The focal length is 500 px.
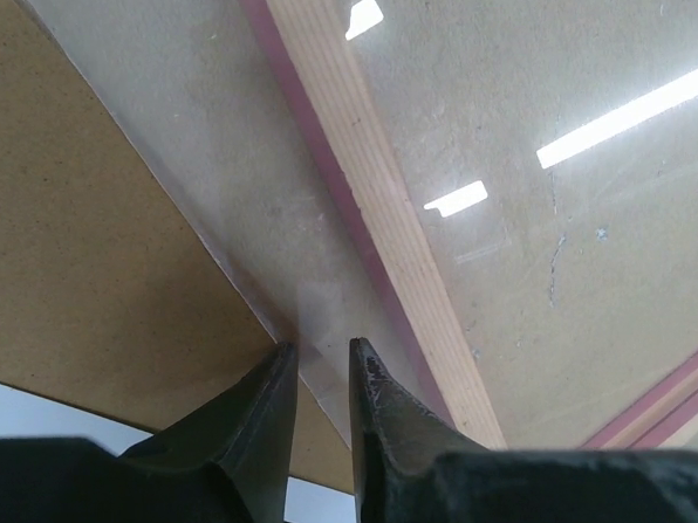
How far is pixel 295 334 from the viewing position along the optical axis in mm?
153

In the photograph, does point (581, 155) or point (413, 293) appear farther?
point (581, 155)

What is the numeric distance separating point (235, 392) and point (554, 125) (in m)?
0.14

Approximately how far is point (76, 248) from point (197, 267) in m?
0.03

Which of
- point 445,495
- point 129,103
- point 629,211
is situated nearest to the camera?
point 445,495

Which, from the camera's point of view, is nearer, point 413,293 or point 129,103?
point 129,103

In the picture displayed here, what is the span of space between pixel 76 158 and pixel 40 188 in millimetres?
10

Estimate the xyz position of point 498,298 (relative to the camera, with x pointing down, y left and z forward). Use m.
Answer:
(0.014, -0.055, 0.186)

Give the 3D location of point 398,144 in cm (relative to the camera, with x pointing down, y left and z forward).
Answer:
(-3.4, -1.5, 14.8)

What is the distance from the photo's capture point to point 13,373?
0.398 ft

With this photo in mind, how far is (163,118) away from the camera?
0.12 meters

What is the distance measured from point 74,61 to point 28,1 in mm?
13

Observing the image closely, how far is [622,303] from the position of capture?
21.8 centimetres

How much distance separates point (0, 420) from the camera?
12.3 centimetres

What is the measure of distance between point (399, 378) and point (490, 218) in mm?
64

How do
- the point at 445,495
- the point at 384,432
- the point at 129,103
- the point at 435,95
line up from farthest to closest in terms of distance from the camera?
the point at 435,95
the point at 129,103
the point at 384,432
the point at 445,495

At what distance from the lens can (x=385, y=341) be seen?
16.9 centimetres

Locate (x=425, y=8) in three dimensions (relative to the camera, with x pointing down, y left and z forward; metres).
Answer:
(-0.069, -0.021, 0.138)

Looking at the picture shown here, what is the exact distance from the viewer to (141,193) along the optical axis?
120 millimetres

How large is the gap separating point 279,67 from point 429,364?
101 millimetres

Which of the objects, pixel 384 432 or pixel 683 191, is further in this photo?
pixel 683 191

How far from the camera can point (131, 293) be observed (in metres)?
0.13

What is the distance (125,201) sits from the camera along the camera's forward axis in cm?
11.9
